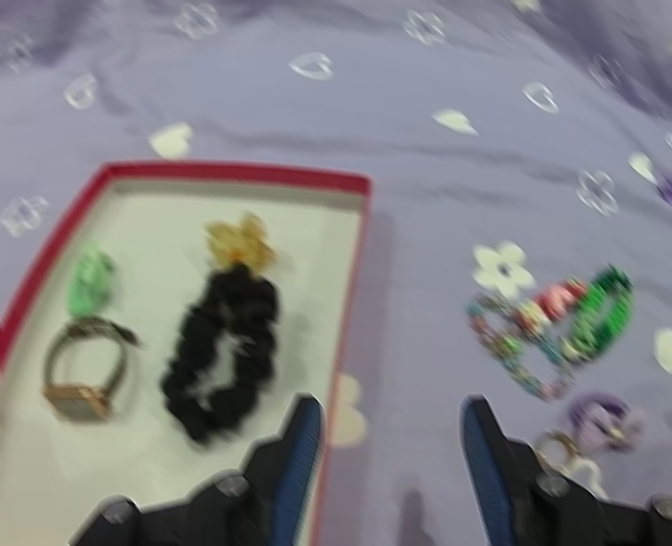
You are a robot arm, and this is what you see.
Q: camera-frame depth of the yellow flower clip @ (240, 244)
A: approximately 22.7 centimetres
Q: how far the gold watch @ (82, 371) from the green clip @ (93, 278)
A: approximately 5.8 centimetres
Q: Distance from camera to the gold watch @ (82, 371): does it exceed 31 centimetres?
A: no
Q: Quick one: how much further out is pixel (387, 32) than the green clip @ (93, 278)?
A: approximately 15.8 centimetres
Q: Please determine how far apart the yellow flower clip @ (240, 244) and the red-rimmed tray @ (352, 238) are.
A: approximately 7.3 centimetres
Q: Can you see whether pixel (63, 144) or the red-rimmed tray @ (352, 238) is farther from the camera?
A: pixel (63, 144)
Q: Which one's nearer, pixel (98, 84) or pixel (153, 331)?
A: pixel (153, 331)
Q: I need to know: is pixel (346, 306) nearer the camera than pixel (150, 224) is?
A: yes
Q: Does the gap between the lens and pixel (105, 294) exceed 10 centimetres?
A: yes
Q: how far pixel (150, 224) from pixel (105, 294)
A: approximately 6.2 centimetres
